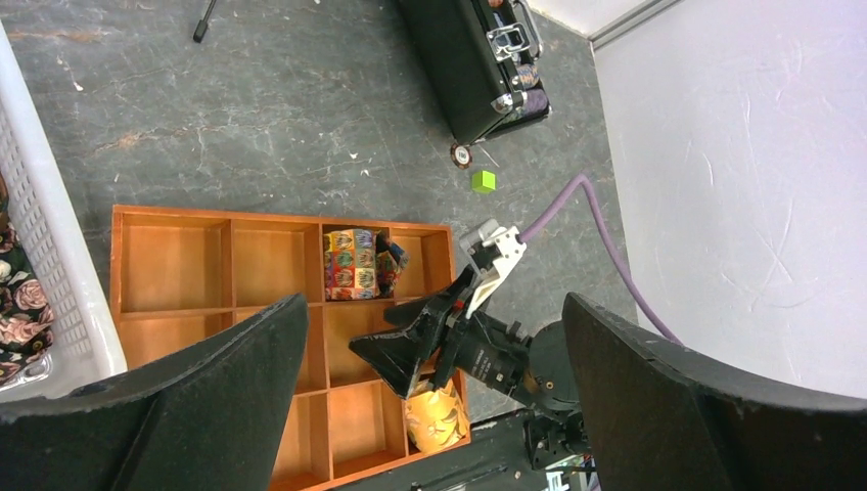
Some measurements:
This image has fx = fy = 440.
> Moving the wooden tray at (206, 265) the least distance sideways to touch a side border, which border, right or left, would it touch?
left
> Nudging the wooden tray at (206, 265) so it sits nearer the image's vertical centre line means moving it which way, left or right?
right
